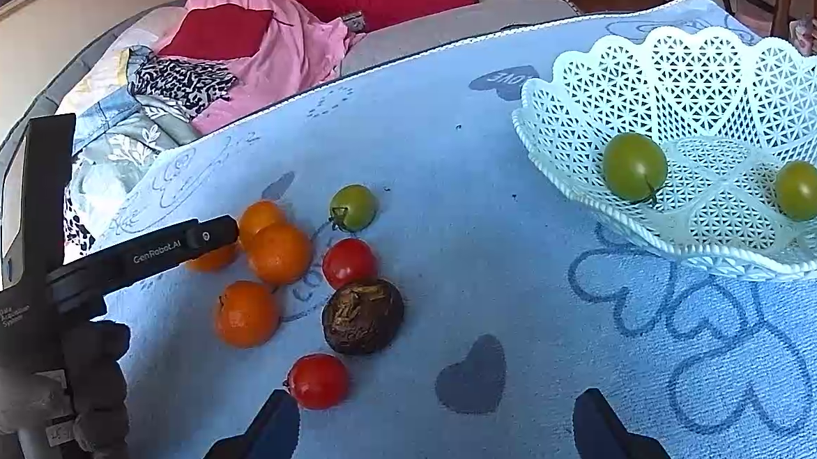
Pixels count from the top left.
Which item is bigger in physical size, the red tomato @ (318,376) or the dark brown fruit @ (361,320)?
the dark brown fruit
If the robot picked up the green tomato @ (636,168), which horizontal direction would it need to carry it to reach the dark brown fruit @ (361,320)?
left
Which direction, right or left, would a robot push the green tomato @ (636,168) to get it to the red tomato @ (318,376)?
left
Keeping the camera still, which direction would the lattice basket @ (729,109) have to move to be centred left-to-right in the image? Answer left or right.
left
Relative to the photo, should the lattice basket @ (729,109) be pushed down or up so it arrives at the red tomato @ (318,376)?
down
